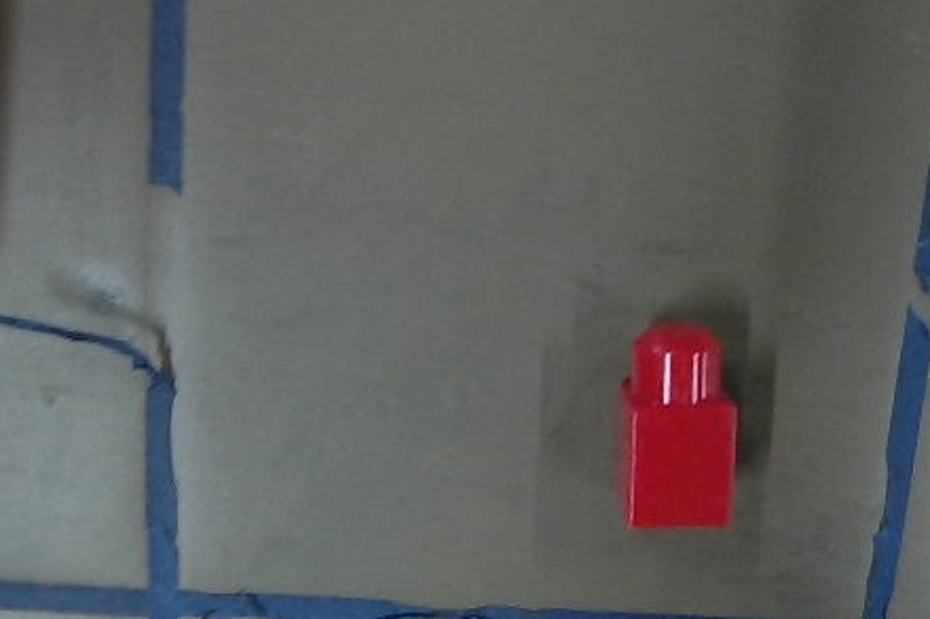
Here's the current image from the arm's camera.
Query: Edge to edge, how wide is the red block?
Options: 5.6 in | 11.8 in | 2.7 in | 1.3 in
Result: 1.3 in
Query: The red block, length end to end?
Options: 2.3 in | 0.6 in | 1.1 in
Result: 2.3 in
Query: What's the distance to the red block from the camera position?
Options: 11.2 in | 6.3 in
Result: 11.2 in
